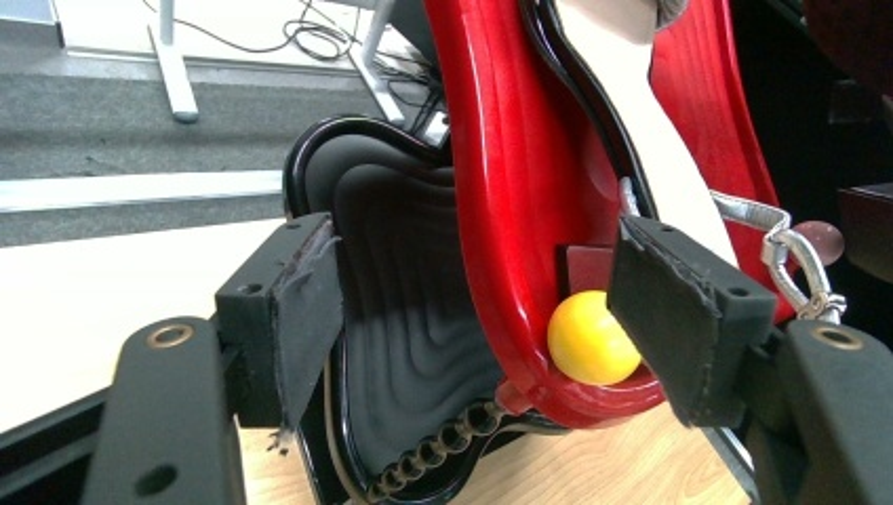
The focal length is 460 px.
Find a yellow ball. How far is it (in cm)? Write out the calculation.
Pixel: (597, 356)
Opposite edges: (564, 300), (611, 384)
Span in pixels = sqrt((611 - 564)^2 + (384 - 300)^2) = 96 px
True span ≈ 3.1 cm
Depth = focal length * true span / span in pixels = 460 * 3.1 / 96 = 14.9 cm
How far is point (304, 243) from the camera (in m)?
0.088
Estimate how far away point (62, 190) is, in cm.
108.3
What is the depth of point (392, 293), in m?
0.367
